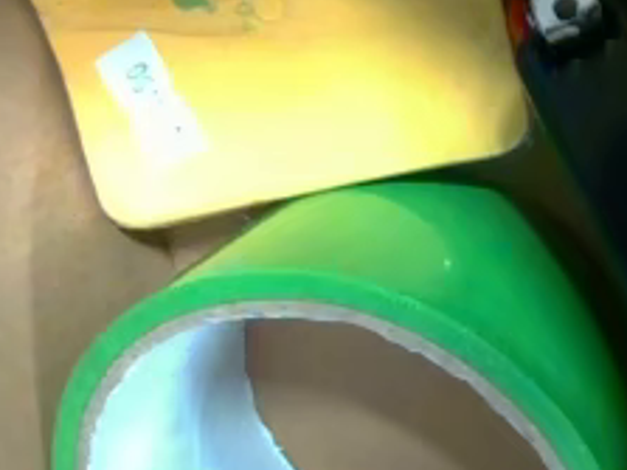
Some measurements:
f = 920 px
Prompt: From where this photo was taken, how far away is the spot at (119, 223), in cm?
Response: 17.4 centimeters.

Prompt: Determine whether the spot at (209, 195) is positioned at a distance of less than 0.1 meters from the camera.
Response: No.

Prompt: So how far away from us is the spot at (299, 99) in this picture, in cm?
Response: The camera is 15.1 centimeters from the spot at (299, 99).

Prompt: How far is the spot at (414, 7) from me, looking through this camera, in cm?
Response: It's about 13.9 centimeters away.

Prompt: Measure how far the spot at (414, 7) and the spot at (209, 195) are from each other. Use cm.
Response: Around 4.9 centimeters.

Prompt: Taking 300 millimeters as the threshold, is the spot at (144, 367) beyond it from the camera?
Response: No.

